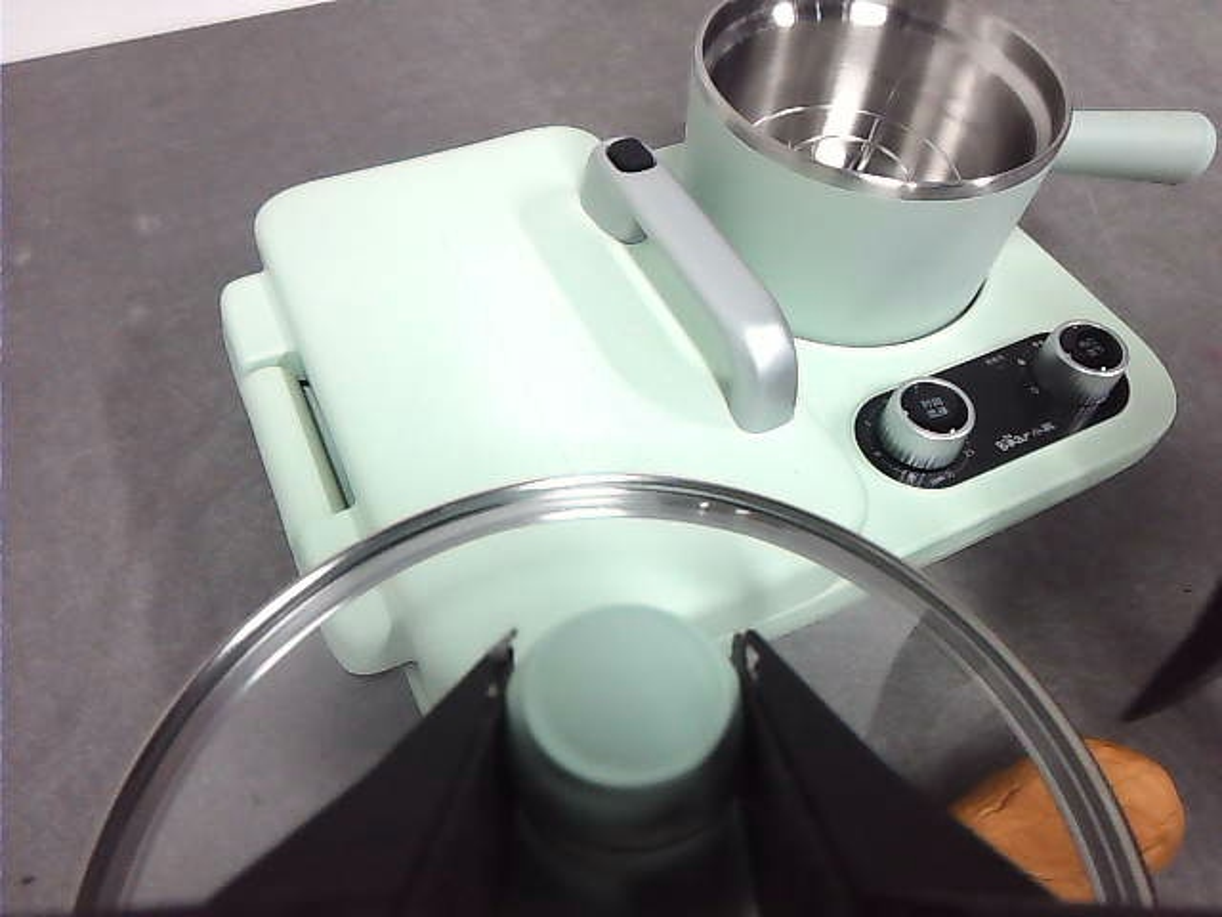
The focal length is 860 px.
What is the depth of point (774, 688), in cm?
10.1
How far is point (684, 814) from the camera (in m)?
0.10
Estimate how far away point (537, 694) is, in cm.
10.6
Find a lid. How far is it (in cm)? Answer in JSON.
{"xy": [184, 791], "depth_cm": 14.9}
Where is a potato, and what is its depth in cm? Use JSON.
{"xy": [1012, 810], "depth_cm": 28.9}
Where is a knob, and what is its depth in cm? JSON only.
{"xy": [927, 421], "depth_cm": 34.3}
